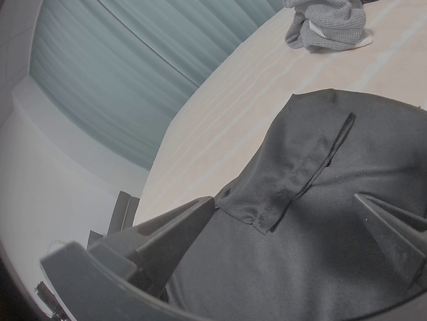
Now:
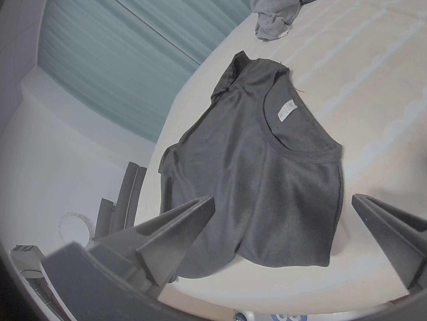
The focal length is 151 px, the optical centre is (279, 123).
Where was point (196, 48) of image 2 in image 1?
[195, 69]
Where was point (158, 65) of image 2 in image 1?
[152, 86]
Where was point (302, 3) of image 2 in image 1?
[363, 1]
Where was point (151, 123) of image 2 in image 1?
[144, 149]
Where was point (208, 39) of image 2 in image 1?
[209, 59]
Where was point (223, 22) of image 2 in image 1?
[226, 40]
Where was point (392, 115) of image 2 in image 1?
out of view
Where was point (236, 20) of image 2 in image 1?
[240, 36]
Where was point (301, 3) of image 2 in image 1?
[362, 1]
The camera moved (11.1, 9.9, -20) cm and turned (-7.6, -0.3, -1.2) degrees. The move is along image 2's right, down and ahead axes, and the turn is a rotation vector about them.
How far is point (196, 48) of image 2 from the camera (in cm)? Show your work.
Same point in image 1: (195, 69)
Lens distortion: too large to triangulate
Depth ≈ 136.1 cm
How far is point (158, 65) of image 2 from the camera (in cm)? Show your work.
Same point in image 1: (152, 86)
Lens distortion: too large to triangulate
Depth ≈ 133.4 cm
